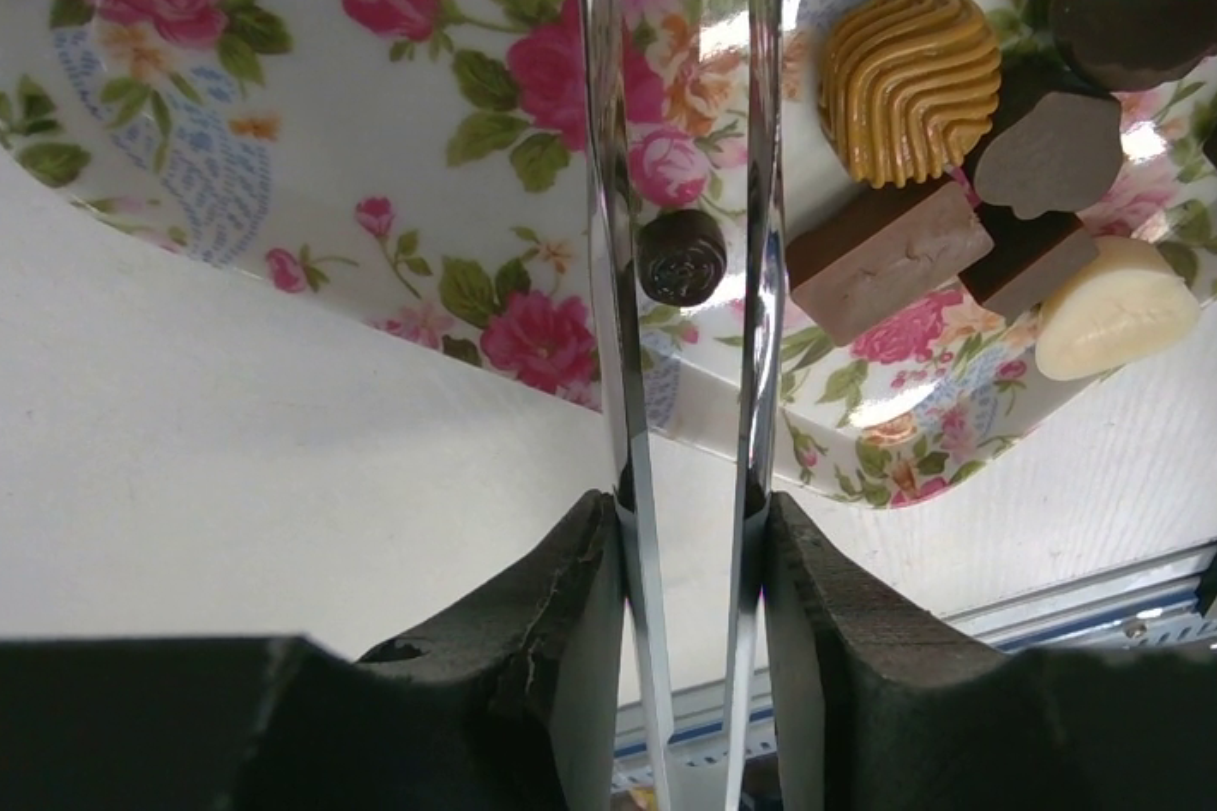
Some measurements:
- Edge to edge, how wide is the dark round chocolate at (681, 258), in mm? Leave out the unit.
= 17
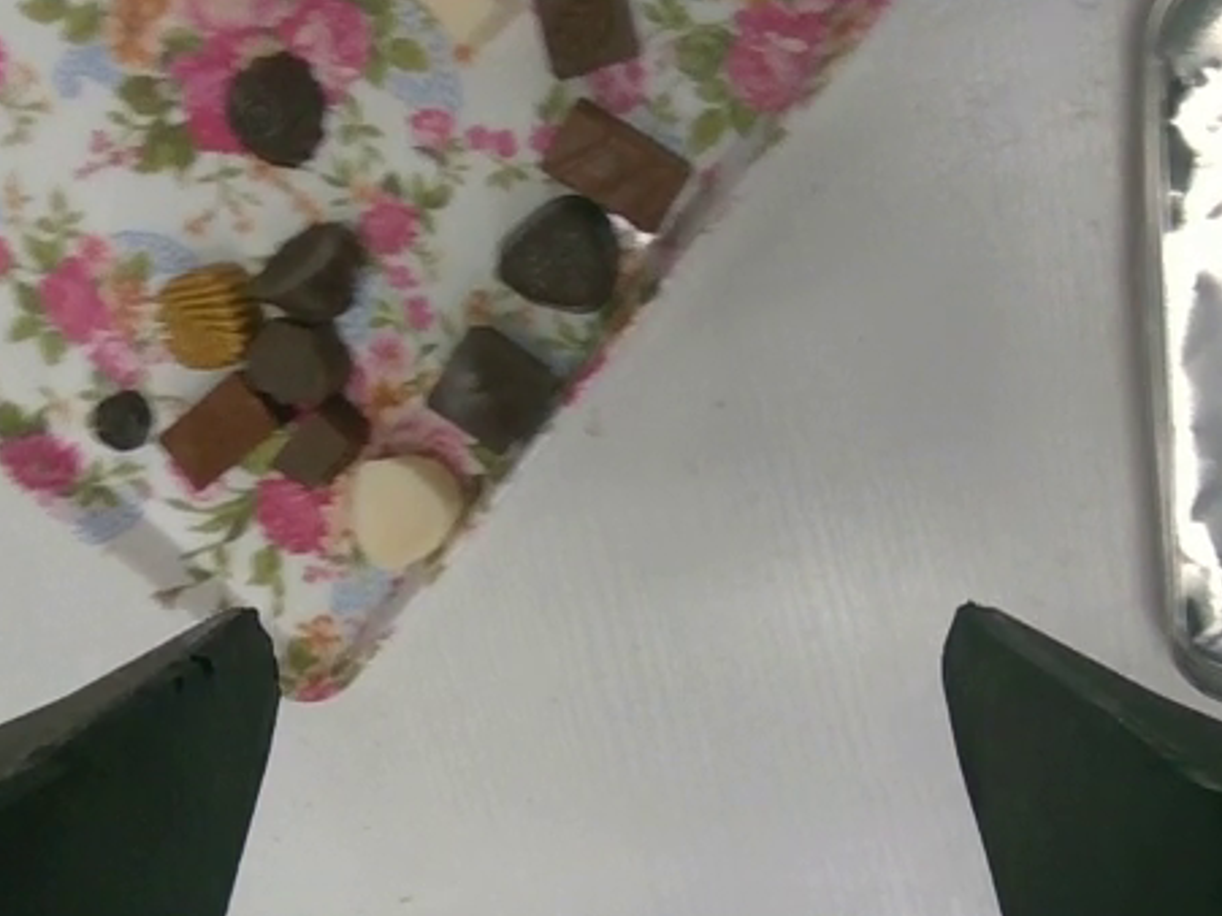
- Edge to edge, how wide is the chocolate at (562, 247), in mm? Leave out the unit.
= 31
